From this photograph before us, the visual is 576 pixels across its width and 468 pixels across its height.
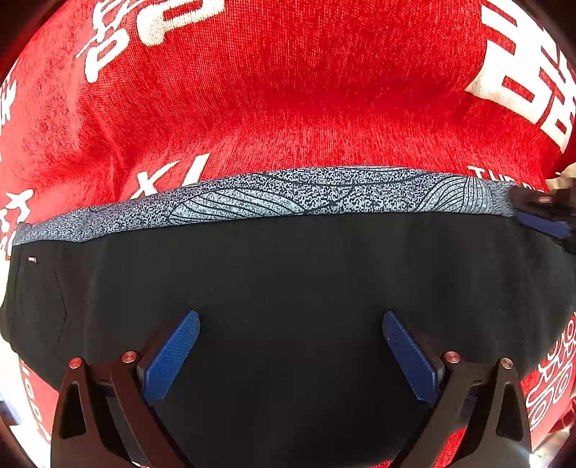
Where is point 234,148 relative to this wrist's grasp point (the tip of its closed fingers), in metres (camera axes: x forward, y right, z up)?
(0.039, -0.046, 0.116)

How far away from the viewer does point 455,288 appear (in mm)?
102

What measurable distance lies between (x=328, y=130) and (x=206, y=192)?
0.115 metres

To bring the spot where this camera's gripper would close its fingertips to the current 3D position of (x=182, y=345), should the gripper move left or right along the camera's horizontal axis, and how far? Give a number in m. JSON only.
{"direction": "left", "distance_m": 0.048}

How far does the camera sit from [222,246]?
0.123m

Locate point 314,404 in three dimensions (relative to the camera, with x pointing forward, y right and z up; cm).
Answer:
(8.8, 1.2, -7.7)

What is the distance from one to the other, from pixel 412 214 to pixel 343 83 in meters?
0.112

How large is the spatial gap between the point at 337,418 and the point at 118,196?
272mm

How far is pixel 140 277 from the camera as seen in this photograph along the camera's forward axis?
0.121 meters

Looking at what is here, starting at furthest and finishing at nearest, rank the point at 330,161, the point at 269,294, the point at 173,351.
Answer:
the point at 330,161 > the point at 269,294 > the point at 173,351

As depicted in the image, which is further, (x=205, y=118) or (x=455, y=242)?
(x=205, y=118)

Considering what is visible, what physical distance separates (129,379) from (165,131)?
0.202 m

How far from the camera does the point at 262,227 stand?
0.410 ft

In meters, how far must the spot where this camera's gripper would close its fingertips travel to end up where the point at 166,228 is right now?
0.095

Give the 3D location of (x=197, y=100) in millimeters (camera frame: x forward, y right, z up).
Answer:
(141, -75, 118)

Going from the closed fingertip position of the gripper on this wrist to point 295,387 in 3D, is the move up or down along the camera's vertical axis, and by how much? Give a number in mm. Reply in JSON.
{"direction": "down", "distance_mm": 34}

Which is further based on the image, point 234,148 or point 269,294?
point 234,148

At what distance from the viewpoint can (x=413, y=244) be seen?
115 millimetres

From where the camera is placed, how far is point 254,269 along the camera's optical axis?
0.381 feet

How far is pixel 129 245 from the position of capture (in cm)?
13.1

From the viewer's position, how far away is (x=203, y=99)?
14.2 centimetres

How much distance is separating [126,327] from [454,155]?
29.8cm

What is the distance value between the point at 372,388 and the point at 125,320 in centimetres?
15.1

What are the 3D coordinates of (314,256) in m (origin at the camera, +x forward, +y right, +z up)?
(0.116, 0.013, -0.006)

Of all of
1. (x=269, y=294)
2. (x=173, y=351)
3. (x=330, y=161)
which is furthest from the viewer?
(x=330, y=161)

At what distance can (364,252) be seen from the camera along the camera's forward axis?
11.5 cm

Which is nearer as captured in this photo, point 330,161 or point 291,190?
point 291,190
